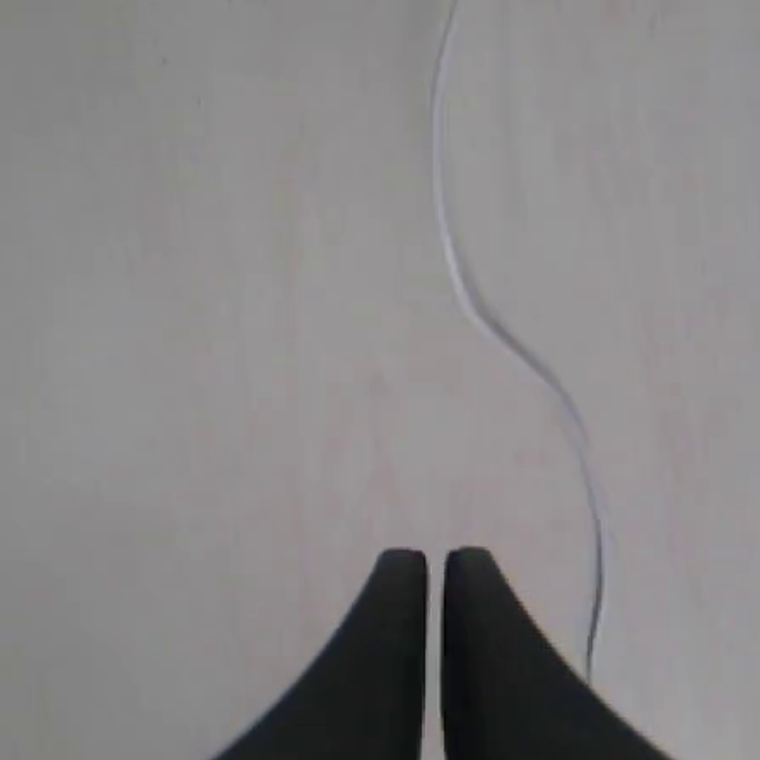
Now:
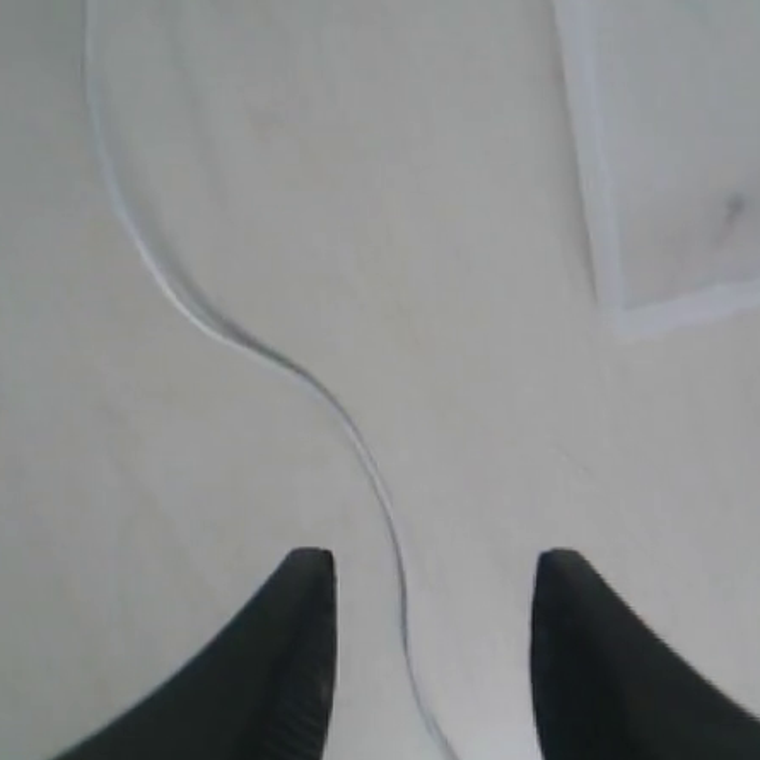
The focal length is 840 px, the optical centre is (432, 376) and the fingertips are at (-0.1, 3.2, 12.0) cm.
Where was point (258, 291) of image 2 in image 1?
[523, 293]
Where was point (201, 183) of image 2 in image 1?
[496, 190]
